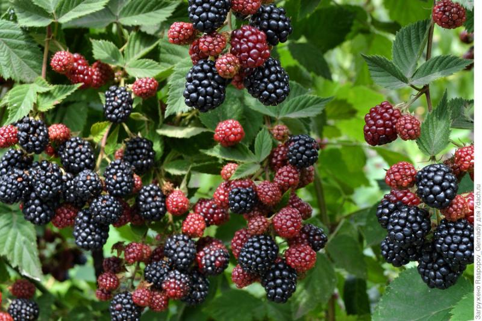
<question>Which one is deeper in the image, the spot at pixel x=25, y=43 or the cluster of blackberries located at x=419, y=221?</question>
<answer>The spot at pixel x=25, y=43.</answer>
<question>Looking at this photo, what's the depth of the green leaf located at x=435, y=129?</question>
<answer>It's roughly 16.8 inches from the lens.</answer>
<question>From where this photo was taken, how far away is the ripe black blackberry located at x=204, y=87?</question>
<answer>The ripe black blackberry located at x=204, y=87 sits about 16.8 inches away.</answer>
